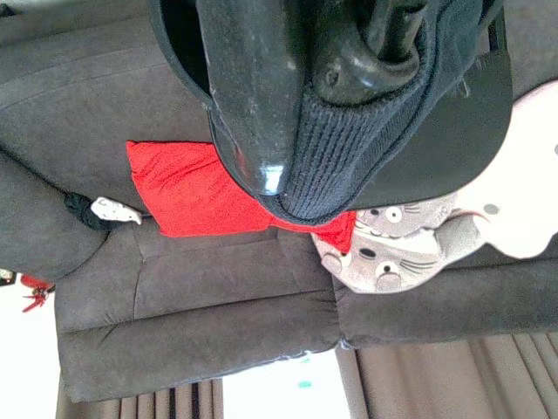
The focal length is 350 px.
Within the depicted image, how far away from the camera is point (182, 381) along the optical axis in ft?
3.60

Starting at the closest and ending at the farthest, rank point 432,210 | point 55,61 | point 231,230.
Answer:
point 55,61 → point 432,210 → point 231,230

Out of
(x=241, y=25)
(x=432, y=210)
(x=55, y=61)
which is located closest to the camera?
(x=241, y=25)

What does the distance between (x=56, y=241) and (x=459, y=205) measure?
105.4 centimetres

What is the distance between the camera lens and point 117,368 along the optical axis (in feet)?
3.47

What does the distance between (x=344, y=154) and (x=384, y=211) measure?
820mm

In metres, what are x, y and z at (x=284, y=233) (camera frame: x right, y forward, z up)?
(0.012, 1.048, -0.056)

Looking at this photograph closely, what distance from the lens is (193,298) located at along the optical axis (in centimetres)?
106.9

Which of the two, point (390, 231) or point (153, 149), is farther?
point (390, 231)

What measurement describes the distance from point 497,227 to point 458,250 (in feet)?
0.37

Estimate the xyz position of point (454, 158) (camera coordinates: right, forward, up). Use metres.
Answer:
(0.244, 0.495, 0.079)

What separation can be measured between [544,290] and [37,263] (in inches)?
57.35

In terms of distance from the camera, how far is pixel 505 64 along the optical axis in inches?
18.95

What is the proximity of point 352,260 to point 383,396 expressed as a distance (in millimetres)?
581

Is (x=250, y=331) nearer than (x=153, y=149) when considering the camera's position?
No

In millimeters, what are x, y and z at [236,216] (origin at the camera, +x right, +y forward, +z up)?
(-115, 923, -4)

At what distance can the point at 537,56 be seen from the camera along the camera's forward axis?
2.260 ft

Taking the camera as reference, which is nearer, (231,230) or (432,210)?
(432,210)

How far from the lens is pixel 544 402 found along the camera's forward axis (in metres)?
1.17

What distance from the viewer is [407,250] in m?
0.90

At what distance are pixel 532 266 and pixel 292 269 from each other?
2.348 feet

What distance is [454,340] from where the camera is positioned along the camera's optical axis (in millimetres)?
1078

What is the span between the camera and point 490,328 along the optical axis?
1054 millimetres
